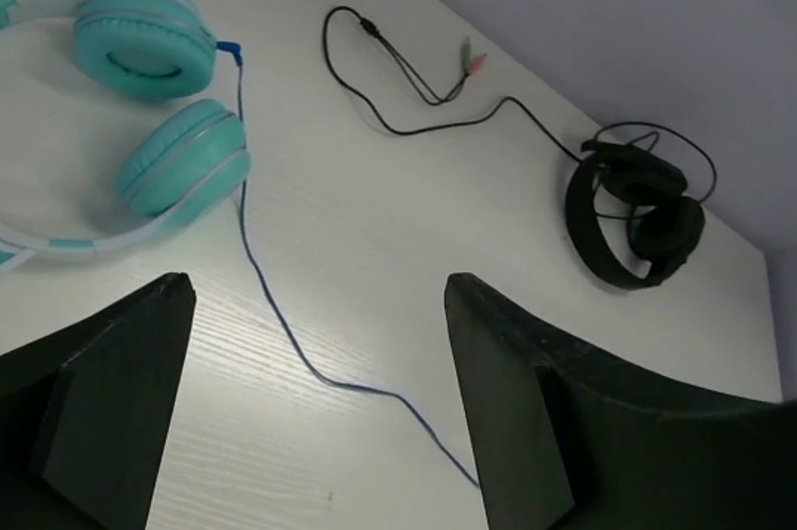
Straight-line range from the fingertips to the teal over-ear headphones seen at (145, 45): 257 mm.
